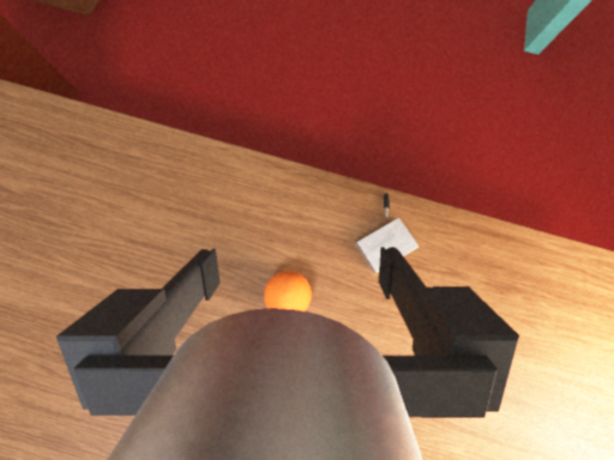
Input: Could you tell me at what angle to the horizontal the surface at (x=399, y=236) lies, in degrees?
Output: 1
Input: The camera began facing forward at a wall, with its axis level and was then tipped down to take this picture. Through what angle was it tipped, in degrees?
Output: 75
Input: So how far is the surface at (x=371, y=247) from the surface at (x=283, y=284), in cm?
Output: 16
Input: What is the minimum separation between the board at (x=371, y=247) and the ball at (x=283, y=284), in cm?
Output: 10
